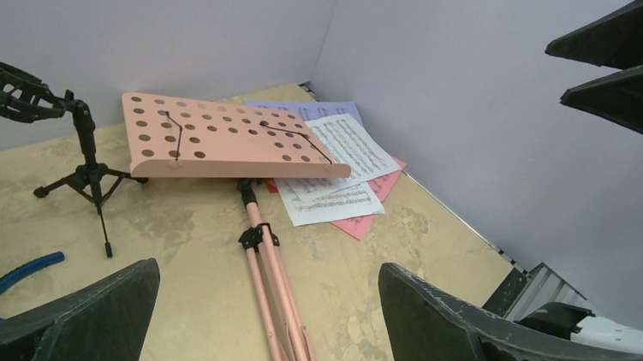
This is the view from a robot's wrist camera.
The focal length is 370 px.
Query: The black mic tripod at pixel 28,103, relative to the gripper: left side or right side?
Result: Left, I think.
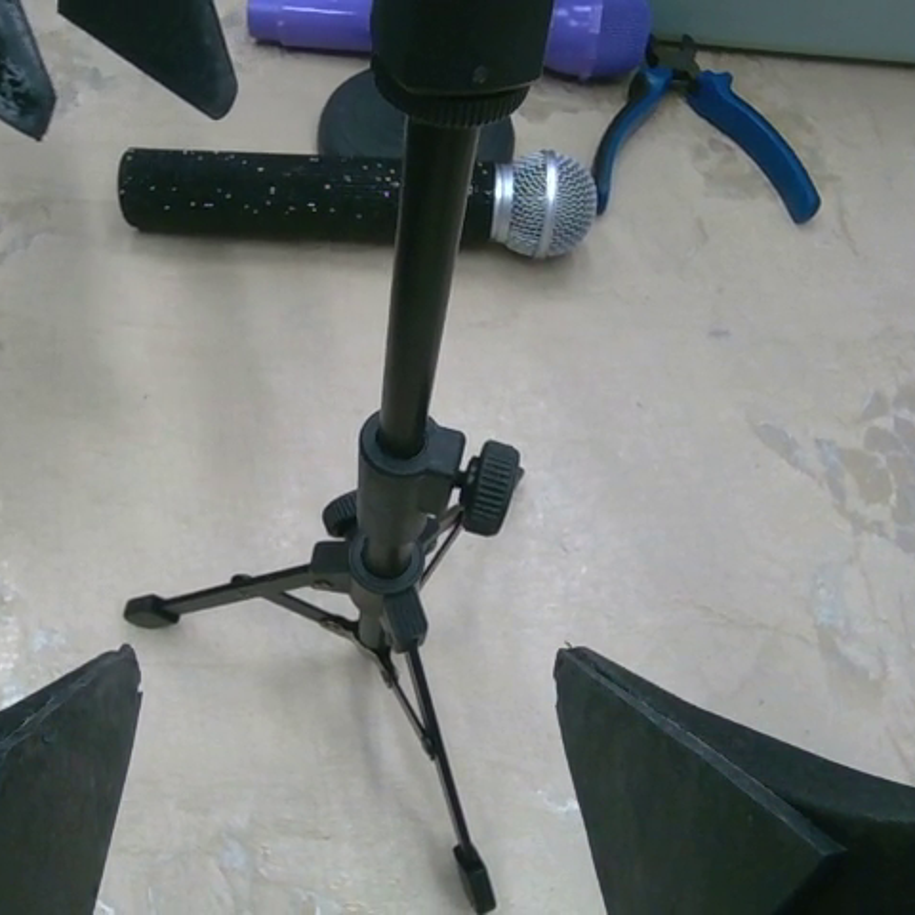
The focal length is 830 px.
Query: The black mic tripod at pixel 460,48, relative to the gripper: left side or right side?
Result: Right, I think.
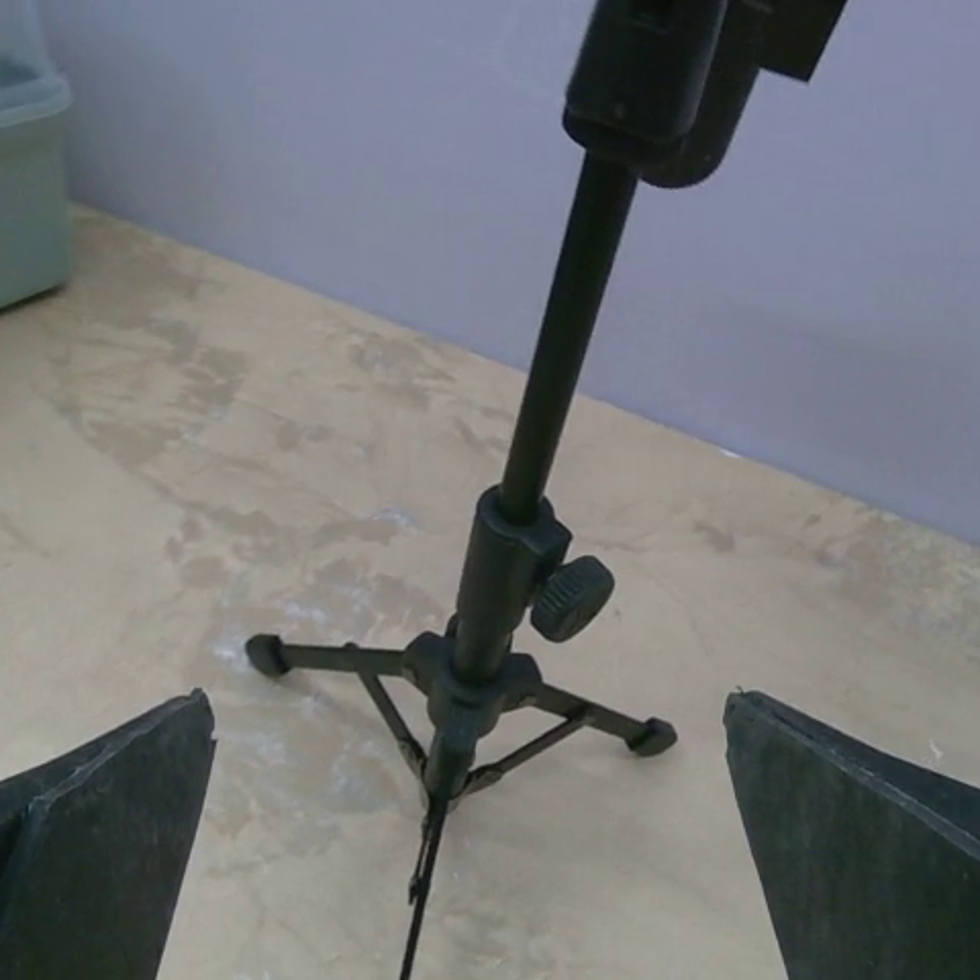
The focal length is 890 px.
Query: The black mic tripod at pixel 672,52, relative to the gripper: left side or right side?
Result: Right, I think.
